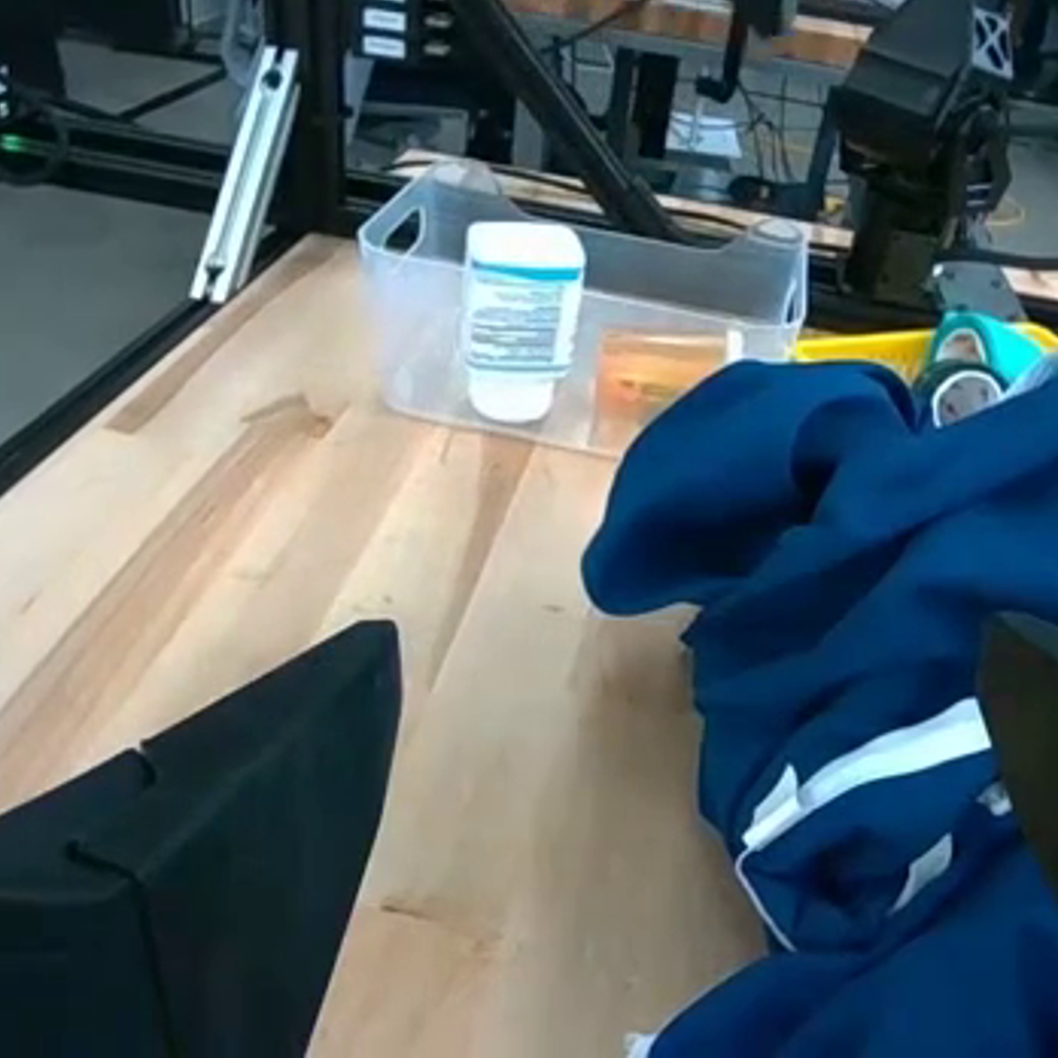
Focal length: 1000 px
**Question:** In a top-bottom mirrored copy of this photo, which side shows the blue garment at pixel x=846, y=524, right or left?
**Answer:** right

**Question:** Would someone who claims the blue garment at pixel x=846, y=524 lies left of the image centre be mistaken?
**Answer:** yes

